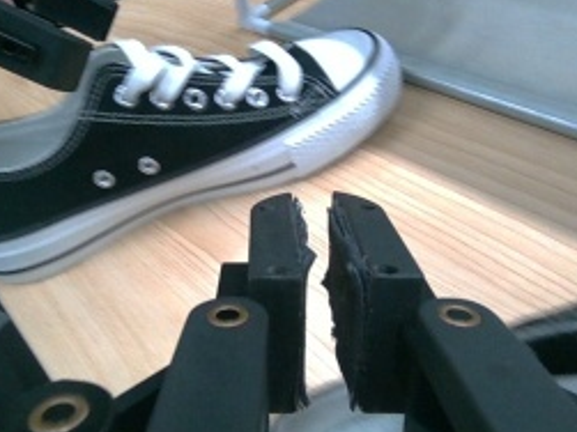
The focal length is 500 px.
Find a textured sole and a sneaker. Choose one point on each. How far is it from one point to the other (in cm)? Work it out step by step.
Textured sole: at (28, 258), depth ≈ 25.0 cm
Sneaker: at (178, 132), depth ≈ 23.7 cm
Gap in the image plane ≈ 9.9 cm
Depth gap = 25.0 - 23.7 = 1.3 cm
Total distance = √(gap in the image plane² + depth gap²) = √(9.9² + 1.3²) = 10.0 cm
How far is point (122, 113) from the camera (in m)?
0.23
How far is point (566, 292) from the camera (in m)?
0.20
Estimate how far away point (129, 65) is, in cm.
22.3
